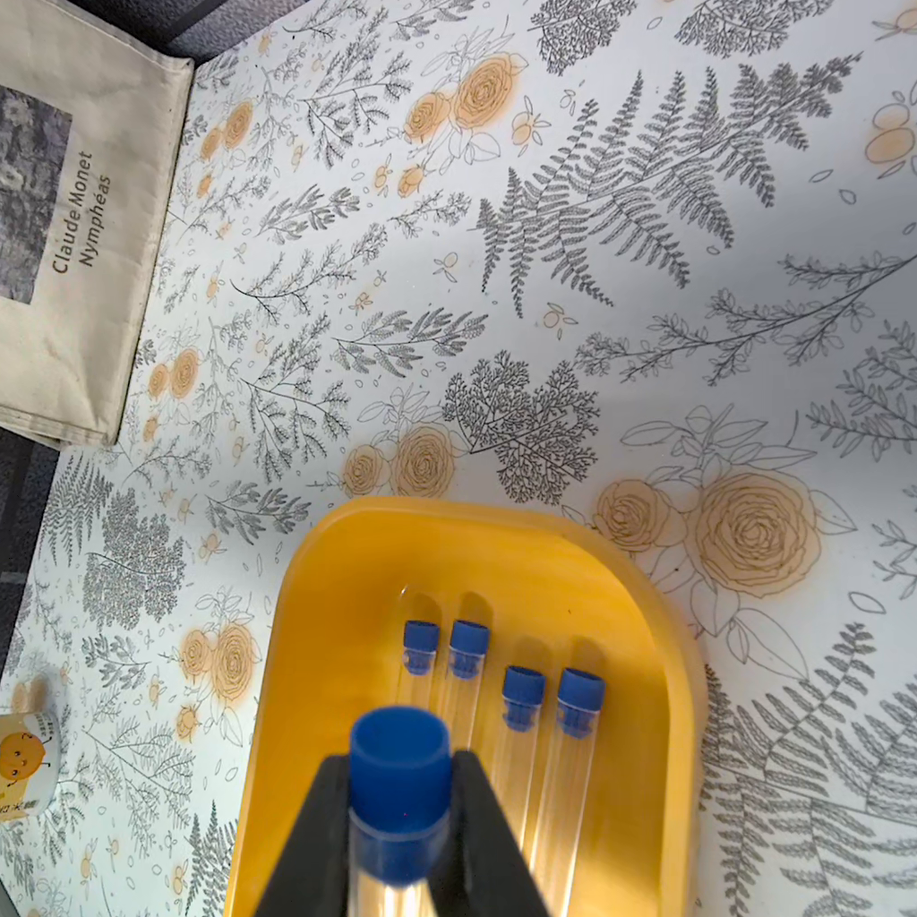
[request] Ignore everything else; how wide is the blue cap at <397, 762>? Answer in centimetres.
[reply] 1.4cm.
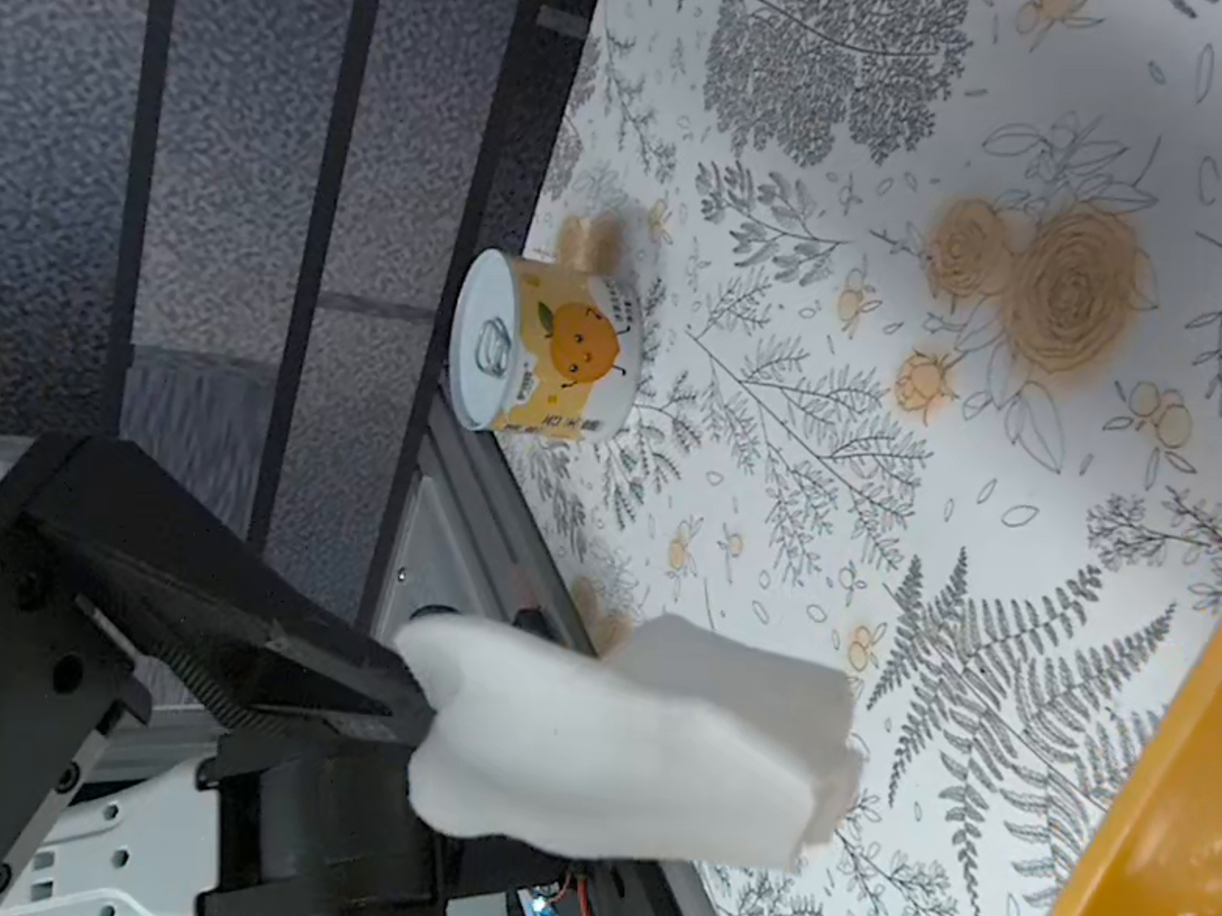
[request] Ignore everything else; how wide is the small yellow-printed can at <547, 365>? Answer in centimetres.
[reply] 8.9cm.
